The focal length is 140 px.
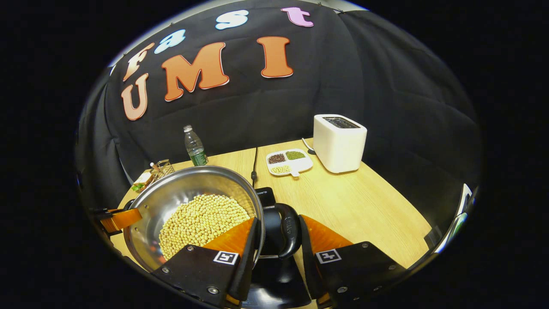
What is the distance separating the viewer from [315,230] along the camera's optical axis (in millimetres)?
102

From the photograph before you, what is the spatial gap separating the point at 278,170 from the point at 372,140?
67.6cm

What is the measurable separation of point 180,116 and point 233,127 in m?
0.307

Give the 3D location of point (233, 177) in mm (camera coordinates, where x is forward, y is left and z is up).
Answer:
(209, 67, -34)

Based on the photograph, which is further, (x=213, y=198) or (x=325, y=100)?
(x=325, y=100)

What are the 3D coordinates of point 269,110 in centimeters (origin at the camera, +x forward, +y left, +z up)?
(67.2, 2.6, 28.0)

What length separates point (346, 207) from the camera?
0.289 metres

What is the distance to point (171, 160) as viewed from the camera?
66.4 centimetres

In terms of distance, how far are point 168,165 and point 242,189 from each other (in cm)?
49.6

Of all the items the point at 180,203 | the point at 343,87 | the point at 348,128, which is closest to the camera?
the point at 180,203

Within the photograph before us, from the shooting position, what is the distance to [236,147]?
74.7 cm

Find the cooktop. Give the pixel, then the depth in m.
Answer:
(266, 195), 0.316 m

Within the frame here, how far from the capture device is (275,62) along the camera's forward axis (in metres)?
0.531

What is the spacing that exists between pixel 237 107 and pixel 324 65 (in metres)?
0.551

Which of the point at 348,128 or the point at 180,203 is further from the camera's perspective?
the point at 348,128

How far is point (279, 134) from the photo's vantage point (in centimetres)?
75.5

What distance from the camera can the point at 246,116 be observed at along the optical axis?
0.663 meters

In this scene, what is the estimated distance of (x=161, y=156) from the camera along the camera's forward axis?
0.628 m
